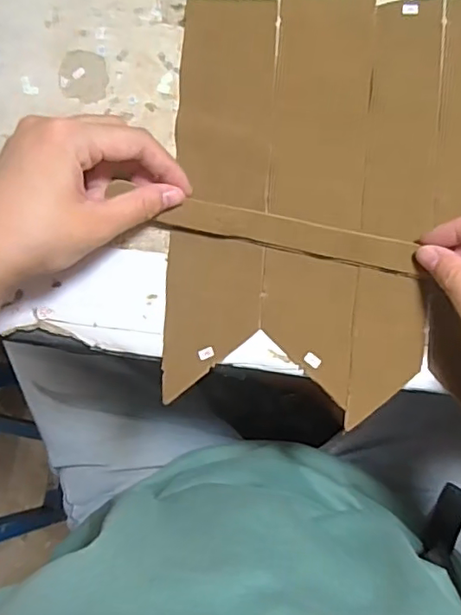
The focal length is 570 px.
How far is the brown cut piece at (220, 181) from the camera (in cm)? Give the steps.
Endpoints: (215, 0), (189, 388)
Real size: about 22.6 cm
Size in the image = sqrt((215 - 189)^2 + (388 - 0)^2) = 389 px
Distance = focal length * real size / size in the image = 570 * 22.6 / 389 = 33.1 cm
